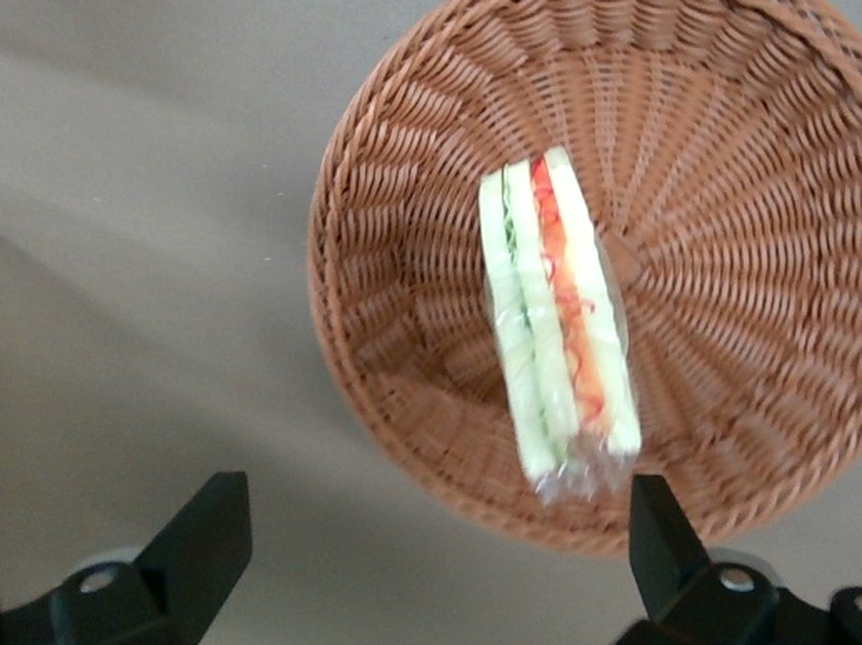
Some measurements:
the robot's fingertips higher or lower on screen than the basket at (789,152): lower
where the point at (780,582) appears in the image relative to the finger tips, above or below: below
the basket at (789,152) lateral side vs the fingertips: right
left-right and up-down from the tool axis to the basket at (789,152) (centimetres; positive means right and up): 16.3, 8.7
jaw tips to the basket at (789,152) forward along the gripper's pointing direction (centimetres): 17.7
